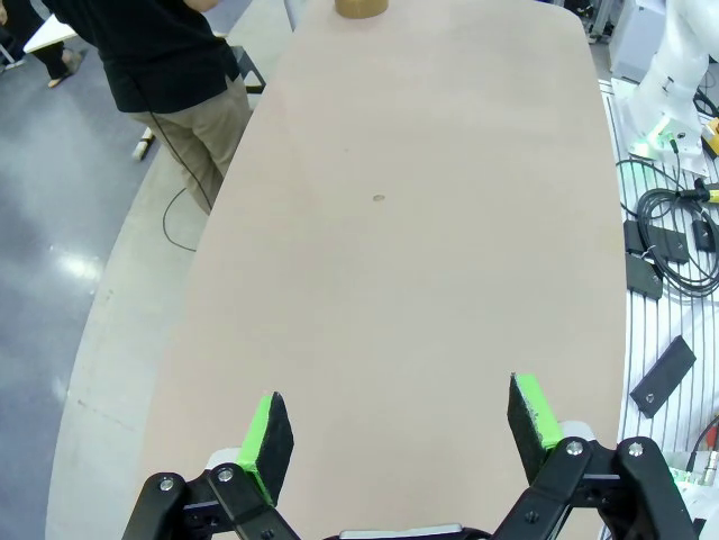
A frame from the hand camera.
Q: Which of the point at [536, 271] or the point at [103, 271] is the shorter distance from the camera? Answer in a sentence.
A: The nearer one is the point at [536, 271].
Q: camera distance: the point at [27, 115] less than the point at [527, 44]?
A: No
Q: Is the point at [221, 133] more distant from the camera than 1.8 m?
A: No
